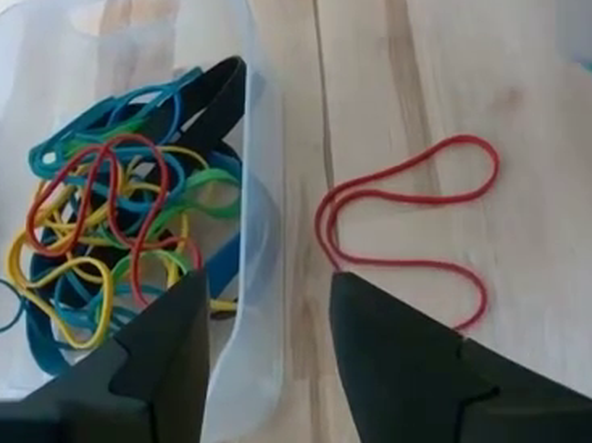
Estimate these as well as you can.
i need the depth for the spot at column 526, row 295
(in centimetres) Roughly 20.1 centimetres
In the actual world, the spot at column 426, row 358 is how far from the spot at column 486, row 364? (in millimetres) Roughly 7 millimetres
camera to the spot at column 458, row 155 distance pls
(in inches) Roughly 9.0 inches
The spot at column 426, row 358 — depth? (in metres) Roughly 0.072 metres
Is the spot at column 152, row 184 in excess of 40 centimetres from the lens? No
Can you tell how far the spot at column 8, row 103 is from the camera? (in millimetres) Roughly 332 millimetres
